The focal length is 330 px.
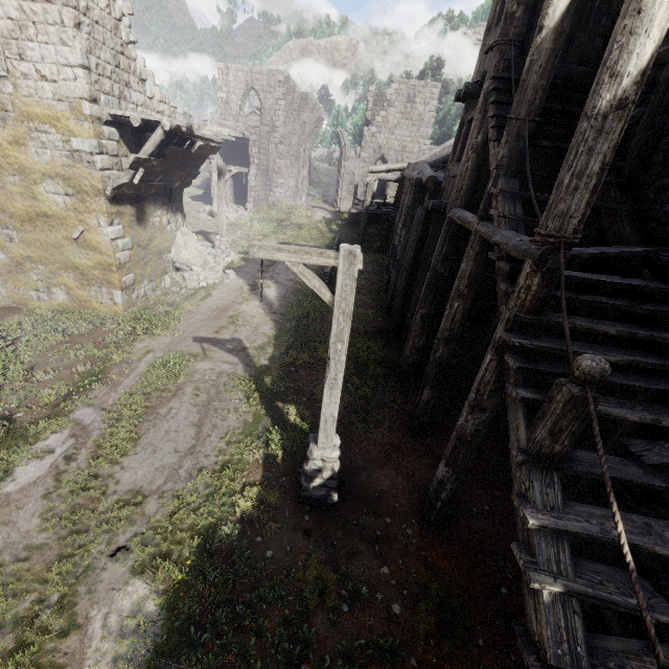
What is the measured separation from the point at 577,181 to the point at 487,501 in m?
5.83

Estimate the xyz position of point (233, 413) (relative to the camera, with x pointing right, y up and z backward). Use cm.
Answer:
(-247, -193, -819)

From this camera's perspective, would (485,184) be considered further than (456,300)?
Yes

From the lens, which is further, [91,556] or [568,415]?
[91,556]

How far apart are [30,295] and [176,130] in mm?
7665

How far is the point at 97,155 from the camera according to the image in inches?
391

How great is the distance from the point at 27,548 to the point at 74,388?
430cm

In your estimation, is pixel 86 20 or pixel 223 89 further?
pixel 223 89

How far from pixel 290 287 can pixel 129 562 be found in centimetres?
1192

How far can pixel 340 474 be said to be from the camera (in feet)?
23.3

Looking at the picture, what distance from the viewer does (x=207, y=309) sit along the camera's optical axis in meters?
12.9

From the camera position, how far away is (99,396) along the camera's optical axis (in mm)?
8164

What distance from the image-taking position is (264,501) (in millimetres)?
6262

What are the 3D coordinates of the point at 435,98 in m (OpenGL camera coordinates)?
(8.68, 20.29, -28.80)

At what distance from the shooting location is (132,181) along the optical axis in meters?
10.8

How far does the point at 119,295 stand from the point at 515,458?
41.9 ft

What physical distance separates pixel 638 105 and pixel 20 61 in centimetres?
1441

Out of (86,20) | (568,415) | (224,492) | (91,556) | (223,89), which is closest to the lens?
(568,415)

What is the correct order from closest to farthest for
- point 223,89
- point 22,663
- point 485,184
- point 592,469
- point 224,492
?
point 592,469
point 22,663
point 224,492
point 485,184
point 223,89

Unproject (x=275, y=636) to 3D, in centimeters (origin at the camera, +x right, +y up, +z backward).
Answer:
(-80, -409, -454)

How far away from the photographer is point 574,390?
124 inches

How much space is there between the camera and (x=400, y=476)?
720 cm

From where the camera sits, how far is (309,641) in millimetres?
4559
